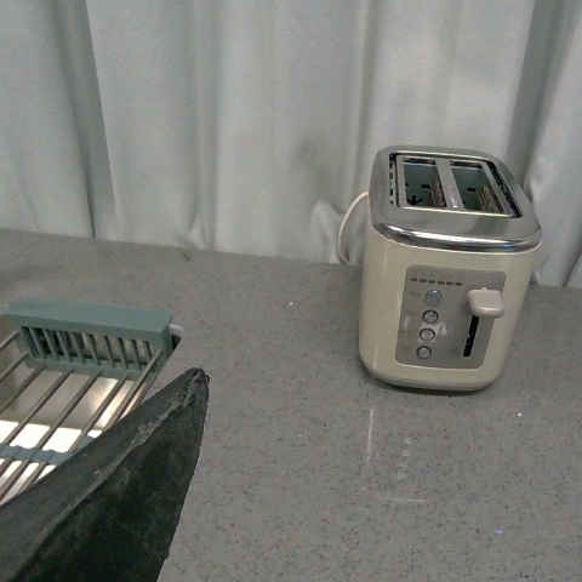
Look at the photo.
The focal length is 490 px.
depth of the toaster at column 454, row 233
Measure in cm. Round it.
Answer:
About 39 cm.
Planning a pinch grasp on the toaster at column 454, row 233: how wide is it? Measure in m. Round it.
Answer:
I'd estimate 0.14 m.
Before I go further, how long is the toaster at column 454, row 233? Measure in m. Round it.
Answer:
around 0.27 m
